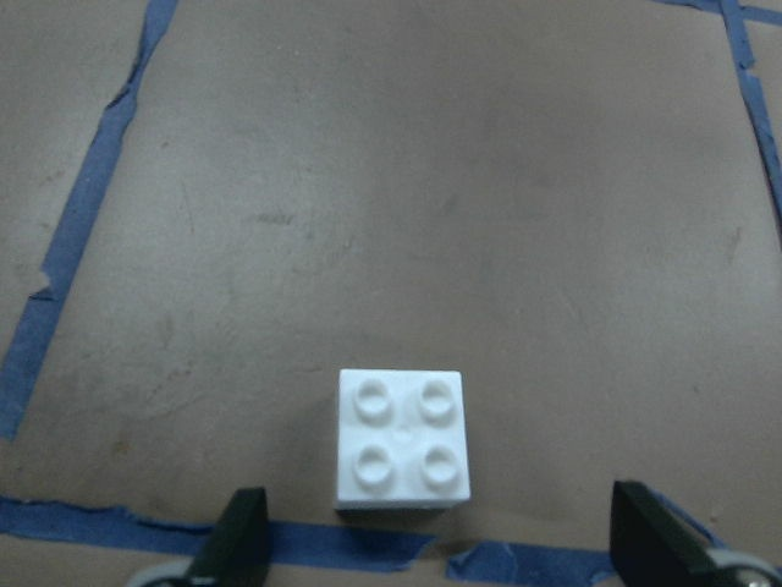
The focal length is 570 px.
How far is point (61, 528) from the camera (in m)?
0.140
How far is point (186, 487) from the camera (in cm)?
14.7
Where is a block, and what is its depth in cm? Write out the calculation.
Location: (403, 440)
Opposite edges: (403, 371), (403, 506)
Apparent span = 506 − 371 = 135 px
Real span ≈ 3.2 cm
Depth = focal length × real span / apparent span = 570 × 3.2 / 135 = 13.5 cm
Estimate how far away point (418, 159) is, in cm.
20.1
